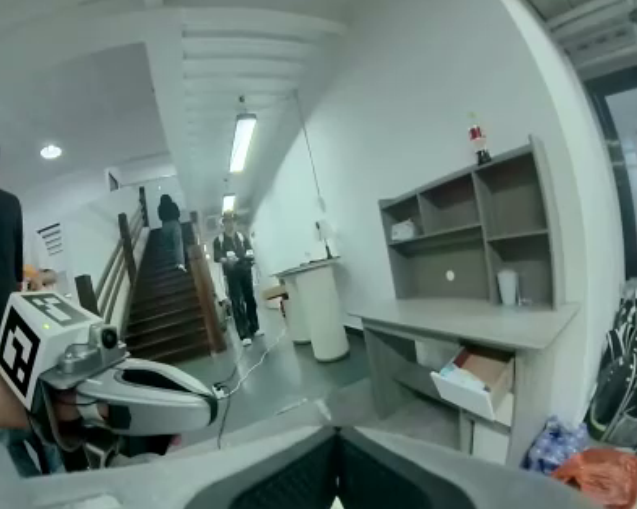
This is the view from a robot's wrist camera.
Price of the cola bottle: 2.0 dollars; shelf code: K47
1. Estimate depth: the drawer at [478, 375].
approx. 0.61 m
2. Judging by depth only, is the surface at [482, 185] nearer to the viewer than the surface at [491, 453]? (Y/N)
N
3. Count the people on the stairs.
There is one person on the stairs.
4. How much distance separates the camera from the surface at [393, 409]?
approx. 1.31 m
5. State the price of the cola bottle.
The cola bottle costs 2.0 dollars.
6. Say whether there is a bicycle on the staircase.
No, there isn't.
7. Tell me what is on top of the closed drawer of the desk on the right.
The desk's drawer is actually pulled open, not closed, and it has some items inside.
